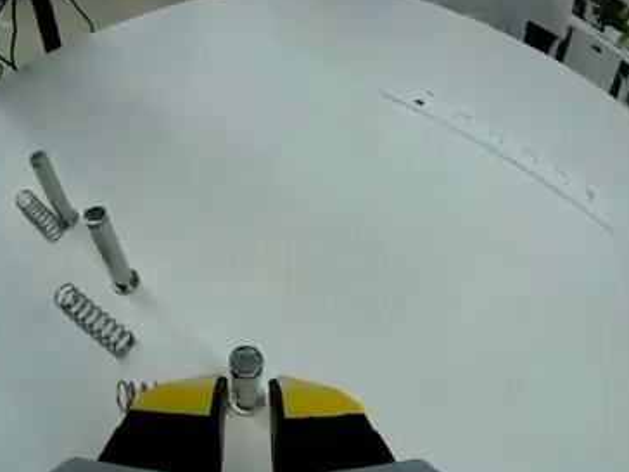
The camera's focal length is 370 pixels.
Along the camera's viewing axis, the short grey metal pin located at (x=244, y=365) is 12.6 cm out.
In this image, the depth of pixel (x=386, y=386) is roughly 17.4 cm.
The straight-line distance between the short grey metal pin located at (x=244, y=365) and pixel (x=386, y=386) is 8.4 cm.
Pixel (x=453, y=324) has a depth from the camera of 20.2 cm.
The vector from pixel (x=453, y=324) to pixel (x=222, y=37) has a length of 44.6 cm.
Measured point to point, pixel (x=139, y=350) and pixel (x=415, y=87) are 38.7 cm apart.
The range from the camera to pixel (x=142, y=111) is 29.9 cm.
